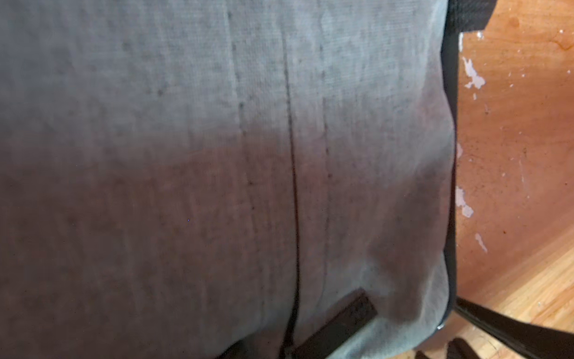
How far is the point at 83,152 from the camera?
7.2 centimetres

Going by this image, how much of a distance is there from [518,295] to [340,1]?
217 millimetres

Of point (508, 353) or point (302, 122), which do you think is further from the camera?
point (508, 353)

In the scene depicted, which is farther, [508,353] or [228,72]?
[508,353]

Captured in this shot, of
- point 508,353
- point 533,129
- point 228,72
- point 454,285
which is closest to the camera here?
point 228,72

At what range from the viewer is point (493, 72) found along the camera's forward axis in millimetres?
147

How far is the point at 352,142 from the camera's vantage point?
9.4 centimetres

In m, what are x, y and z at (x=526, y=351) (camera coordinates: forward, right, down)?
(0.126, 0.109, 0.074)

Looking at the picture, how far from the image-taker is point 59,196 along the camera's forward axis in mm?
73

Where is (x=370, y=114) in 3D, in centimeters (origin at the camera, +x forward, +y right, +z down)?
(9.4, 2.7, -1.9)

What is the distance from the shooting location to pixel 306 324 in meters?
0.110

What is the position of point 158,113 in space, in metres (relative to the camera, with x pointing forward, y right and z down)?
(0.074, -0.027, -0.013)

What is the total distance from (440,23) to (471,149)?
0.070 m

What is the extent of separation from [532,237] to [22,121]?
25.1cm

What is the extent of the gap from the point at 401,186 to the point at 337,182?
1.20 inches

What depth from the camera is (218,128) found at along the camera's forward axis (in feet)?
0.258

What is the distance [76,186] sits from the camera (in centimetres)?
7.4

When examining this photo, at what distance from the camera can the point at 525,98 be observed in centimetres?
16.3

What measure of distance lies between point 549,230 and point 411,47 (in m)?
0.195

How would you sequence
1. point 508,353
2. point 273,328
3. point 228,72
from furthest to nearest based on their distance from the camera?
point 508,353 → point 273,328 → point 228,72

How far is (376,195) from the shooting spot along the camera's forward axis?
0.105 m

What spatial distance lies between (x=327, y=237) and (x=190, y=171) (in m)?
0.047

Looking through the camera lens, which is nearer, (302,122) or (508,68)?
(302,122)
